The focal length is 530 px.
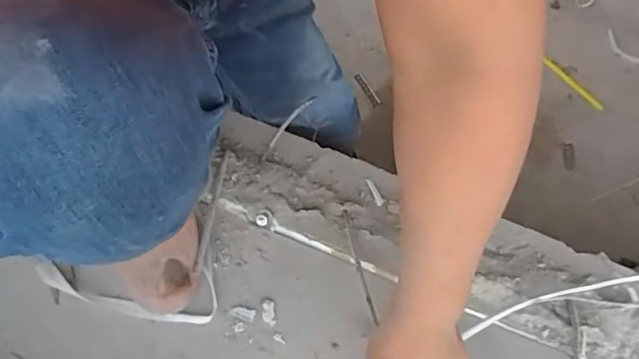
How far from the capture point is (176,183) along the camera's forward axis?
0.807 feet

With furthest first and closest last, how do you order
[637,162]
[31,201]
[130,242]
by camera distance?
[637,162], [130,242], [31,201]

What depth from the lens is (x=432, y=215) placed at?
0.346 m

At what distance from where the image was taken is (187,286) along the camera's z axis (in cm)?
56.9

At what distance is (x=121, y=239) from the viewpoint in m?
0.246

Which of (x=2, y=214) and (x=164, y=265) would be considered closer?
(x=2, y=214)

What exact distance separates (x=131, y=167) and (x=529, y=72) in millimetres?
208

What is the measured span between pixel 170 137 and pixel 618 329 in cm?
57.3

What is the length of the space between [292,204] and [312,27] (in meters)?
0.220

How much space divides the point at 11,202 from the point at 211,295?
1.277 ft

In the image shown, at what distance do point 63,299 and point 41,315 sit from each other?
26 mm

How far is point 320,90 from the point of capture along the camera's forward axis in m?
0.704

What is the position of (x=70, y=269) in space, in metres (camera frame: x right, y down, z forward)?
(-0.273, 0.099, 0.585)

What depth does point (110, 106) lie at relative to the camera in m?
0.208

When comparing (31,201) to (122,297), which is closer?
(31,201)

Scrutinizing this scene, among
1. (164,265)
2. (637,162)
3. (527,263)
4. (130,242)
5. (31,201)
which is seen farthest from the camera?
(637,162)

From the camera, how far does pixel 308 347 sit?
0.567 meters

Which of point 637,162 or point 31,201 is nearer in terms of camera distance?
point 31,201

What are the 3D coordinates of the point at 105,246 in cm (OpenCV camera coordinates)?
(-9.9, 3.1, 24.5)

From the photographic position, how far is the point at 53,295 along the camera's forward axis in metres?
0.577

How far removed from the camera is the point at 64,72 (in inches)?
7.96

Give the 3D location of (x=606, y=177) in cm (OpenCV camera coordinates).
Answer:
(75.9, -0.5, 140.9)
